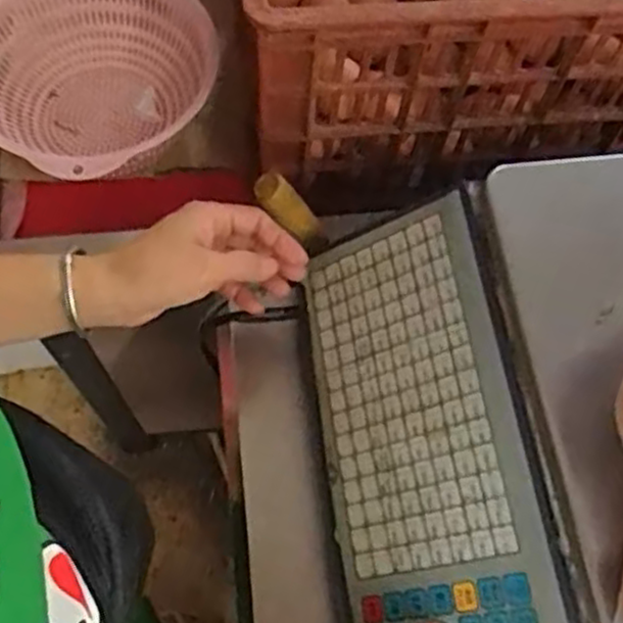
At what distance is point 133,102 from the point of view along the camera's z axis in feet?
2.392

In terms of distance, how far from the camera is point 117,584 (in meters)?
0.420

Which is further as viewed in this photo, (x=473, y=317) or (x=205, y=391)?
(x=205, y=391)

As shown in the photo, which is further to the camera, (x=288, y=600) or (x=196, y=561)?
(x=196, y=561)

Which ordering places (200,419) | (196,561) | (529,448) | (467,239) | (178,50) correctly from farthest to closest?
(196,561)
(200,419)
(178,50)
(467,239)
(529,448)

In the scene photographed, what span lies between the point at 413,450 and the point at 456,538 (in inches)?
2.22

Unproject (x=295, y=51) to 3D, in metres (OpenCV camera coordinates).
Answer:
(-0.010, -0.171, 0.494)

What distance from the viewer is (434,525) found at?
0.451m

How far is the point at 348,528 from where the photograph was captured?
0.492 meters

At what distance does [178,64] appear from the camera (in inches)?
28.08

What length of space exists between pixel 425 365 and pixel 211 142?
354 millimetres

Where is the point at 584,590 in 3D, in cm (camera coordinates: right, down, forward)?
(13.6, 13.9, 39.0)

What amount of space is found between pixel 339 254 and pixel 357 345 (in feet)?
0.226

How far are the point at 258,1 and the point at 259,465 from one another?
0.333 meters

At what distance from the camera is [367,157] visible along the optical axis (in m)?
0.638

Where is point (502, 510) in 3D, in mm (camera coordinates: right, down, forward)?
(105, 109, 425)

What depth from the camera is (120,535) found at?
43.6 centimetres

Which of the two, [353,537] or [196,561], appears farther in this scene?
[196,561]

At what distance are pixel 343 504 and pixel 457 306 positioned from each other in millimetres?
148

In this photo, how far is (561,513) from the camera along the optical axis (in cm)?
40.8

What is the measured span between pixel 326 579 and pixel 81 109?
1.599 feet

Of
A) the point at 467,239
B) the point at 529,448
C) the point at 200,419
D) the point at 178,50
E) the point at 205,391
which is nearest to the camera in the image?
the point at 529,448

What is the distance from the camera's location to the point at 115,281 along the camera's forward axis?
1.420 ft
